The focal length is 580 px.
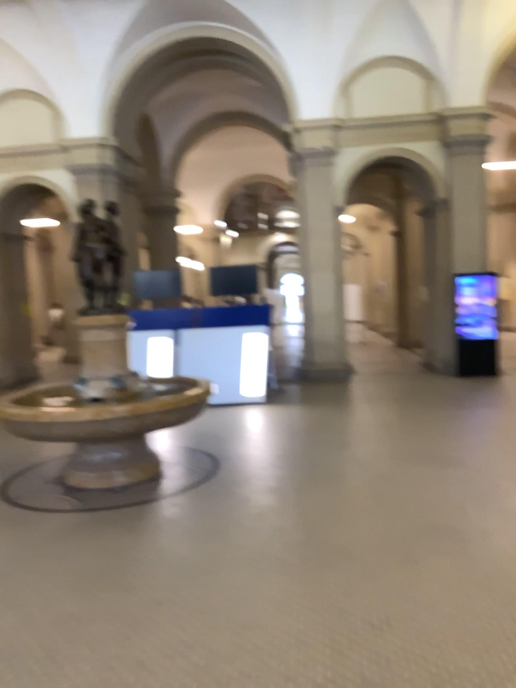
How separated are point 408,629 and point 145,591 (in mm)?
1400

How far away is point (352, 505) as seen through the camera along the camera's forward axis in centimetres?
433

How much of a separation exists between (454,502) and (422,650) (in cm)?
190

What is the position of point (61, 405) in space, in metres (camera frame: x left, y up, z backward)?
(1.53, -0.54, -4.54)

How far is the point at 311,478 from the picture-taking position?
4969 mm

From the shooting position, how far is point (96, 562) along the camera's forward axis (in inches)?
140

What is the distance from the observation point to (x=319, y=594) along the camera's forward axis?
10.0 feet

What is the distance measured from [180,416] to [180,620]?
2.13m

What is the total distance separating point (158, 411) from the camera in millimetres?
4715

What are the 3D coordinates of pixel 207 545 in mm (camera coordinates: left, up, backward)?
(320, -1341, -3717)

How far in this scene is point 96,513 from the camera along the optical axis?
14.4 ft

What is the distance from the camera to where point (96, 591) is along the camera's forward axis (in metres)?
3.20

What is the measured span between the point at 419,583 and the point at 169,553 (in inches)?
59.3

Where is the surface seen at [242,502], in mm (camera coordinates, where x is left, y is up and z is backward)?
(115, -1279, -4465)

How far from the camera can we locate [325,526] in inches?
156

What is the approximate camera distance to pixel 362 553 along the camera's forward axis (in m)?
3.52
